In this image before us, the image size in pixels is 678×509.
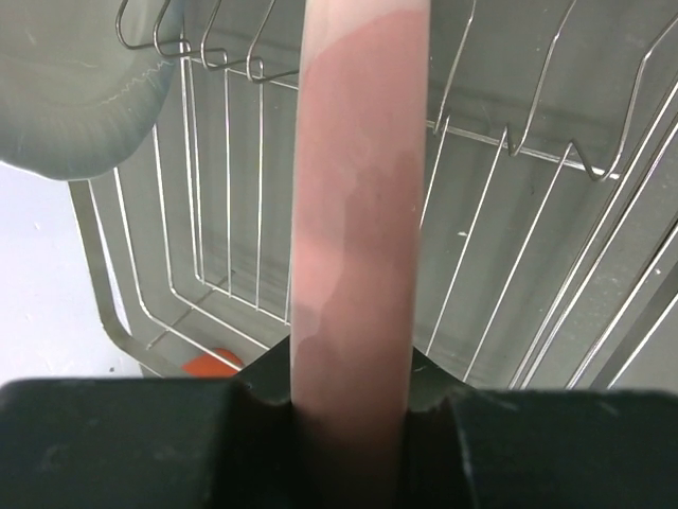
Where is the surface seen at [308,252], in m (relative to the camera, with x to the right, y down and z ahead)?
(-0.005, 0.000, 0.062)

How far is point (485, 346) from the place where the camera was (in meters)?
0.298

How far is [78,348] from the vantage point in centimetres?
50.1

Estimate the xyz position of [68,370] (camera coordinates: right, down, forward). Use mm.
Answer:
(-335, 140, 496)

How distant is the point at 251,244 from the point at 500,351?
220 millimetres

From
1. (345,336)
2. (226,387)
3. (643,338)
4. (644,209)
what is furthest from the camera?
(643,338)

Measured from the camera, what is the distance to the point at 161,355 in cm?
54.3

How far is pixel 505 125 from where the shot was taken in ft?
0.748

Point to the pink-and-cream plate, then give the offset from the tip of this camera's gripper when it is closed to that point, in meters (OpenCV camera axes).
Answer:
(355,203), offset (0.001, -0.026, -0.091)

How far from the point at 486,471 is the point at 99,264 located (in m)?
0.533

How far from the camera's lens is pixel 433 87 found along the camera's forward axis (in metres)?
0.237

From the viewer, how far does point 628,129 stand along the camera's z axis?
0.203 meters

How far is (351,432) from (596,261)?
22.7 cm

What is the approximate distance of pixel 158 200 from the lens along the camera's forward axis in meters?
0.402

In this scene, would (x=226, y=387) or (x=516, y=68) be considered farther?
(x=516, y=68)

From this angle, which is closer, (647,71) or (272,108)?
(647,71)

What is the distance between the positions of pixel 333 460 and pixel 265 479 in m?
0.022

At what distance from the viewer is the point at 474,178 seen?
249mm
